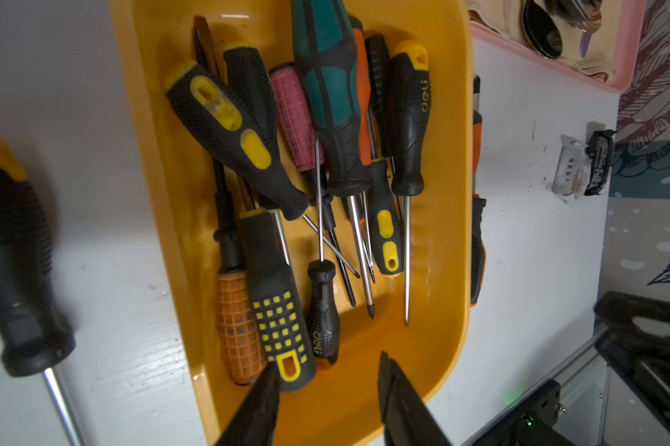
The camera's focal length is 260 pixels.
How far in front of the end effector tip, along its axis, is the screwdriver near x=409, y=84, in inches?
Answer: 4.3 in
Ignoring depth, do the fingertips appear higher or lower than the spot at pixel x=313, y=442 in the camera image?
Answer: higher
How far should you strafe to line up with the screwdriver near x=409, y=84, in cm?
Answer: right: 4.7 cm
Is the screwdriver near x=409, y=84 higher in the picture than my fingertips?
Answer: yes
